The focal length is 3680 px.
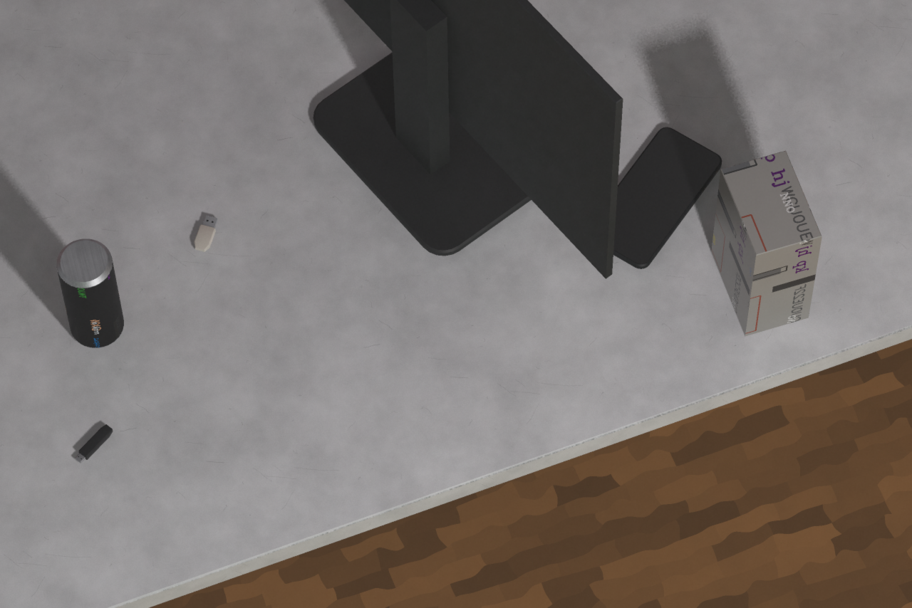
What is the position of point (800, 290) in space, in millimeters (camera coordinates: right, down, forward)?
(332, -13, 3541)

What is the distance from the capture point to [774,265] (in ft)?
11.403

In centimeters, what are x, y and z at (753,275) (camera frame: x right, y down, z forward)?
(28.2, -2.7, 348.2)

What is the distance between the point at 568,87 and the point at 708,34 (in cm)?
49.7

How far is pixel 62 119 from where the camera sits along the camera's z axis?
12.187 feet

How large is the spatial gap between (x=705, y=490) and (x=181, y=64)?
3.394 feet

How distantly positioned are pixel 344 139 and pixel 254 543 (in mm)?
446

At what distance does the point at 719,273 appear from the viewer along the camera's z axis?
11.893 feet

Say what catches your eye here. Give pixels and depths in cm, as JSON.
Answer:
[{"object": "phone", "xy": [660, 194], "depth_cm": 365.9}, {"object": "can", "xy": [90, 292], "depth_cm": 348.8}]

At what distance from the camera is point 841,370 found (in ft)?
14.869

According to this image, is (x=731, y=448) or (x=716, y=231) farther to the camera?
(x=731, y=448)

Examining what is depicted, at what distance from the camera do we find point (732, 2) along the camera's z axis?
3773mm

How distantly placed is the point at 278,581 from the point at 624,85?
3.139 ft

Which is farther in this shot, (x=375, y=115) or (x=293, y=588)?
(x=293, y=588)

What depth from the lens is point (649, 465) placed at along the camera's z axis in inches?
176.15

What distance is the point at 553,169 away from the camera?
3.447 meters

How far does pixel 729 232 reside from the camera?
3528 mm
